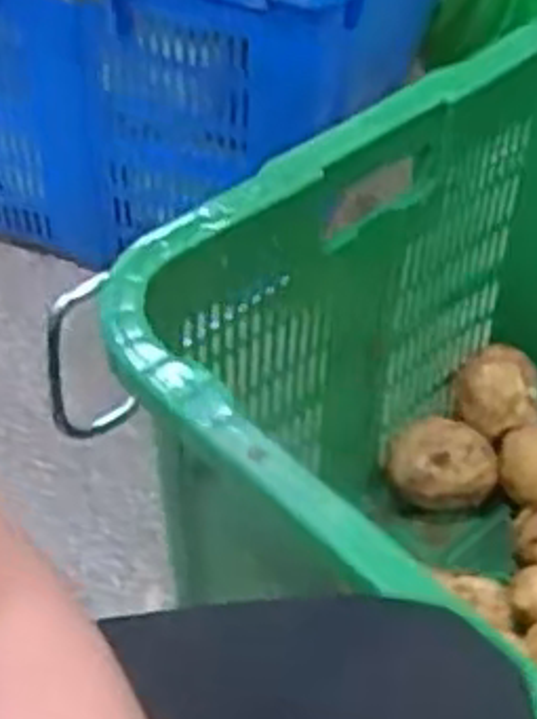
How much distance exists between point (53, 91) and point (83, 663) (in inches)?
30.26

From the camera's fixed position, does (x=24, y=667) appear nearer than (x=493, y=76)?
Yes

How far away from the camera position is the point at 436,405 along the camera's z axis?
105.0 centimetres

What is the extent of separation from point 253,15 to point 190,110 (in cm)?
11.8

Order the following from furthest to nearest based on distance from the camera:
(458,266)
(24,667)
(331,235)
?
(458,266), (331,235), (24,667)

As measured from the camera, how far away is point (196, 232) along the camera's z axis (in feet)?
2.250

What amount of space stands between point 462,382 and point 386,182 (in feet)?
0.799

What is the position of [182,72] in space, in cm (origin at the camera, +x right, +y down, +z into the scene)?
(-7.0, -23.1, 99.9)

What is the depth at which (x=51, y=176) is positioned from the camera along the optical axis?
1116 millimetres

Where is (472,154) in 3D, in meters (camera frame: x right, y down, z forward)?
(0.144, -0.143, 0.871)

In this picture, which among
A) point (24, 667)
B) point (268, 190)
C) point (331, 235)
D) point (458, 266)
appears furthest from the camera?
point (458, 266)

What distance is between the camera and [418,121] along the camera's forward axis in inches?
31.16

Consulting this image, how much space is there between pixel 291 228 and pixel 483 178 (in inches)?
8.55

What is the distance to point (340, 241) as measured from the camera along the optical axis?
79.6 cm

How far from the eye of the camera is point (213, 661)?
0.433 metres

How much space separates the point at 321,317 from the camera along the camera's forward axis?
0.812m

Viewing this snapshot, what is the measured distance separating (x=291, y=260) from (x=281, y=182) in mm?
74

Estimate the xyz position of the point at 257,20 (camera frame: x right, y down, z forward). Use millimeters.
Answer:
(-8, -255, 936)

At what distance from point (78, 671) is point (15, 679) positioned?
0.071 ft

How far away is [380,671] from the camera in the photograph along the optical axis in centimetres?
41.4

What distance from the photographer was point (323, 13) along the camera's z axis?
943 millimetres

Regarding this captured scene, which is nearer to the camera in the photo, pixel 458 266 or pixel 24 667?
pixel 24 667
